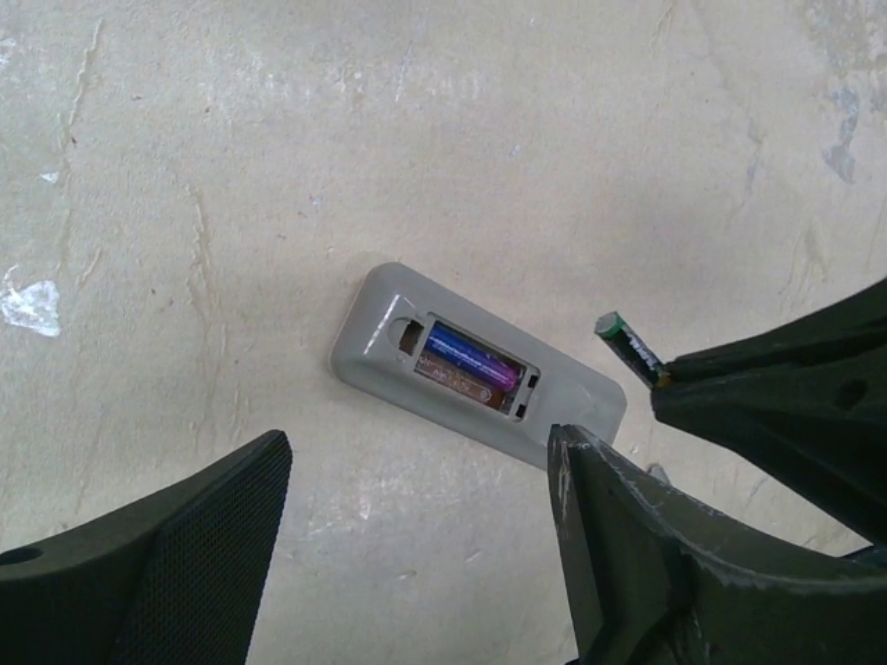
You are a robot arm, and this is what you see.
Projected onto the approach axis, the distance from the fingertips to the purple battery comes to 0.067 m.
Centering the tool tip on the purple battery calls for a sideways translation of 0.004 m to the right.
